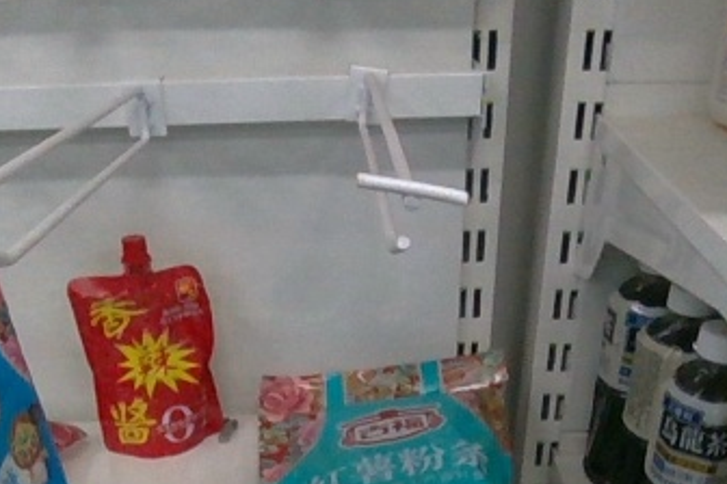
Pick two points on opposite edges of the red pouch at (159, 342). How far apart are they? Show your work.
Actual size ≈ 9.2 cm
Edge pixels: (88, 360), (213, 330)
Size in the image = sqrt((213 - 88)^2 + (360 - 330)^2) = 129 px
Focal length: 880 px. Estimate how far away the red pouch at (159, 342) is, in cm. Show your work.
Depth = focal length * actual size / size in the image = 880 * 9.2 / 129 = 62.8 cm
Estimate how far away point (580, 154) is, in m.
0.643
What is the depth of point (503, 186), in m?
0.672
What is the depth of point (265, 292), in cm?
67.9
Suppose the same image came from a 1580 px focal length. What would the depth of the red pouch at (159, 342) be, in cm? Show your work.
Depth = focal length * actual size / size in the image = 1580 * 9.2 / 129 = 112.7 cm
